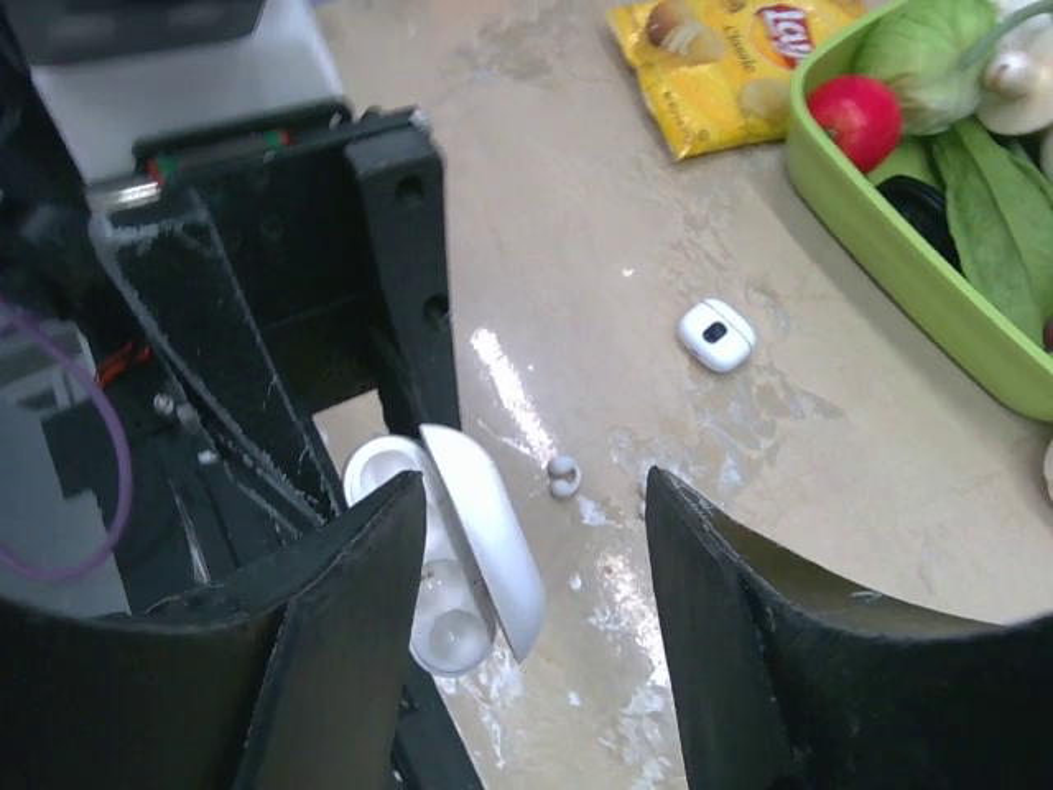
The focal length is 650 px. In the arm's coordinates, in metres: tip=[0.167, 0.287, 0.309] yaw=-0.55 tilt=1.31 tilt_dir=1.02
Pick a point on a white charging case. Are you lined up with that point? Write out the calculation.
White charging case: at (481, 580)
Spot straight below the gripper: (538, 624)
Gap right in the picture ~ -0.013 m
Gap up in the picture ~ -0.016 m, ignoring height (the point only appears above the landing spot because of the viewpoint)
Picture right, in the arm's axes = (cos(yaw), sin(yaw)) = (cos(-0.55), sin(-0.55)) = (0.853, -0.523)
Picture up, in the arm's axes = (-sin(yaw), cos(yaw)) = (0.523, 0.853)
Move = gap right * picture right + gap up * picture up = -0.013 * (0.853, -0.523) + (-0.016) * (0.523, 0.853) = (-0.019, -0.007) m
Goal = tip + move = (0.167, 0.287) + (-0.019, -0.007) = (0.148, 0.280) m
Distance to move = sqrt((-0.019)**2 + (-0.007)**2) = 0.02025 m
Lined up (within 0.02 m)? 0.02025 >= 0.02, so no
